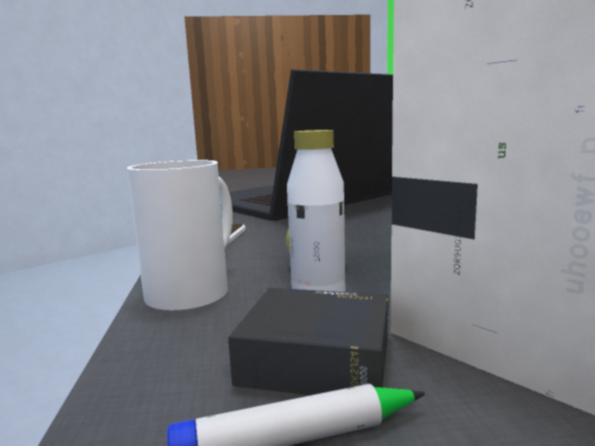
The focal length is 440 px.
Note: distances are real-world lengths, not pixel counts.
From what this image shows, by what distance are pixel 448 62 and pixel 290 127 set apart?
0.359 m

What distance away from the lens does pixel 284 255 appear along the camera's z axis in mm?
477

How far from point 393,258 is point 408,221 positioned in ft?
0.092

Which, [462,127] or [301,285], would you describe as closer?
[462,127]

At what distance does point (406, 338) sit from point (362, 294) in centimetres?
4.1

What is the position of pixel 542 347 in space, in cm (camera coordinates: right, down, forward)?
(12.3, 6.2, 22.2)

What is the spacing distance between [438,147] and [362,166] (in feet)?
1.552

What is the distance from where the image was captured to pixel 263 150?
1.323 m

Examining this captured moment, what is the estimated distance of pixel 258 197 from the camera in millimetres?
759

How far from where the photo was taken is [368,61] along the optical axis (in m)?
1.308

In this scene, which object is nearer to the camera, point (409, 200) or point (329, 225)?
point (409, 200)

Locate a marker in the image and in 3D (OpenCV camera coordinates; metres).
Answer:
(294, 419), at (-0.001, 0.086, 0.193)

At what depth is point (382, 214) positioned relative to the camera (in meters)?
0.653

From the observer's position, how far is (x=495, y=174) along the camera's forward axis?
224 mm

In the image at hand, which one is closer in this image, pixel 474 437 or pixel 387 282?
pixel 474 437

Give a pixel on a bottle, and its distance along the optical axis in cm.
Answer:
(316,215), 33.1 cm

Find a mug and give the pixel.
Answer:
[180,231]

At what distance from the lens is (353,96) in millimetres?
628

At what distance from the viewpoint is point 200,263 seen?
0.346 metres

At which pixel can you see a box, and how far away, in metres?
(310, 341), 0.228 metres

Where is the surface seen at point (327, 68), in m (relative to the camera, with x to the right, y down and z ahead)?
(0.089, -0.454, 1.295)
